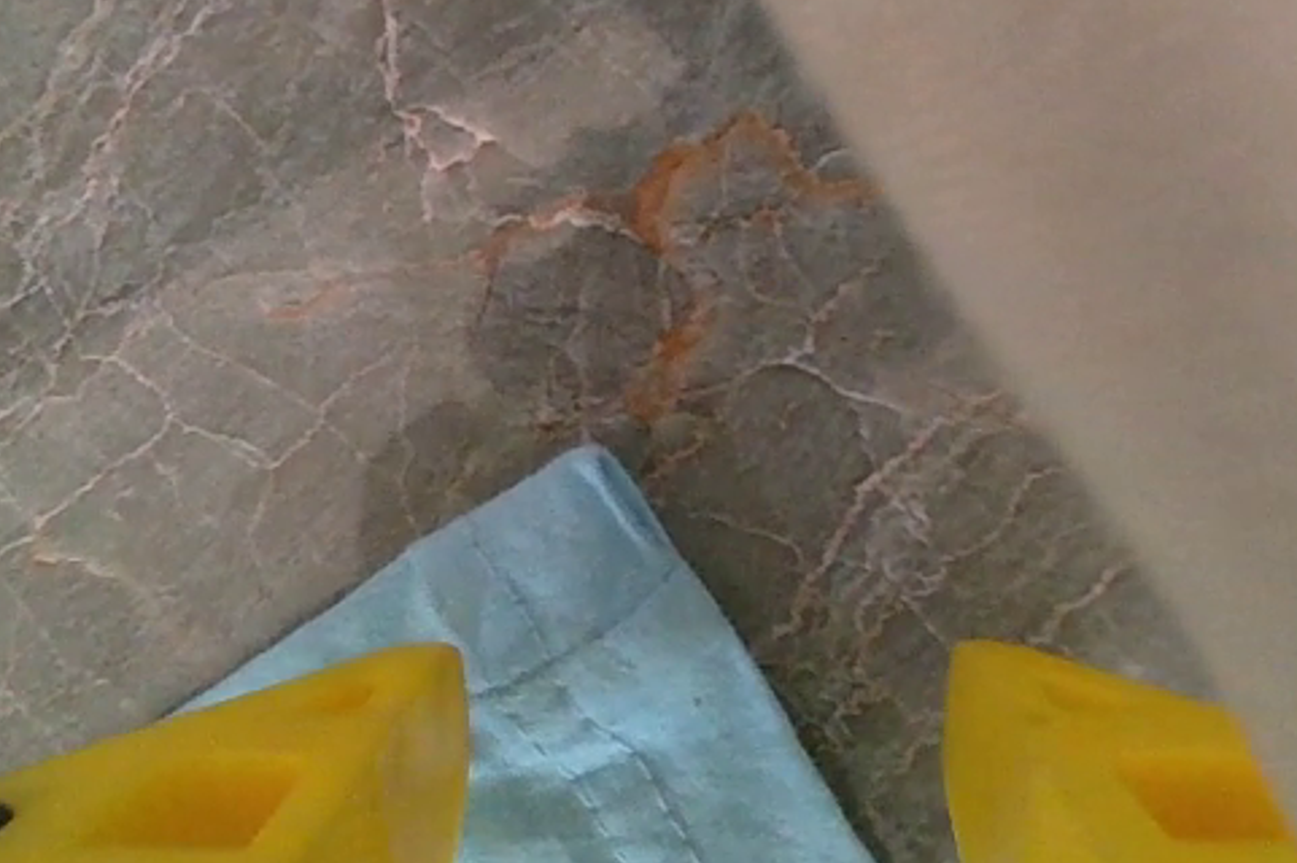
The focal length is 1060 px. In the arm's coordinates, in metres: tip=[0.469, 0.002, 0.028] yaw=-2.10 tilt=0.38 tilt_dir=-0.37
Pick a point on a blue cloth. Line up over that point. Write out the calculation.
Blue cloth: pixel (651, 807)
Spot straight below the gripper: (710, 657)
Gap right in the picture ≈ -0.006 m
Gap up in the picture ≈ -0.016 m
Picture right, in the arm's axes = (cos(yaw), sin(yaw)) = (cos(-2.10), sin(-2.10)) = (-0.505, -0.863)
Picture up, in the arm's axes = (-sin(yaw), cos(yaw)) = (0.863, -0.505)
Move = gap right × picture right + gap up × picture up = -0.006 × (-0.505, -0.863) + (-0.016) × (0.863, -0.505) = (-0.011, 0.013) m
New position = tip + move = (0.469, 0.002) + (-0.011, 0.013) = (0.458, 0.015) m
Distance to move = √((-0.011)² + 0.013²) = 0.017 m
Lined up before moving (within 0.02 m)? 0.017 < 0.02, so yes
